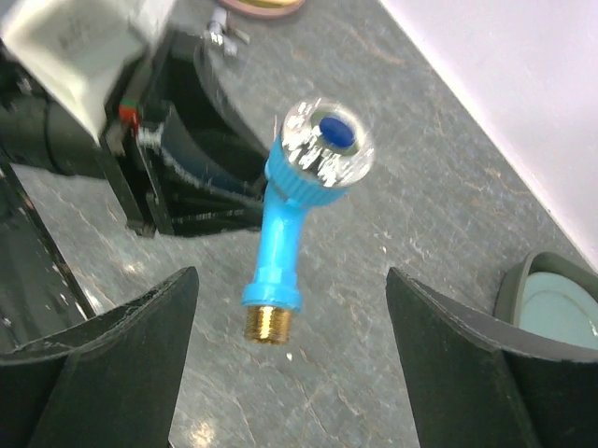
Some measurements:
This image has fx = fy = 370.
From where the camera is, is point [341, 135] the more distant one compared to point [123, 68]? No
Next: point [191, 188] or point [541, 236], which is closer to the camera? Point [191, 188]
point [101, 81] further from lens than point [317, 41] No
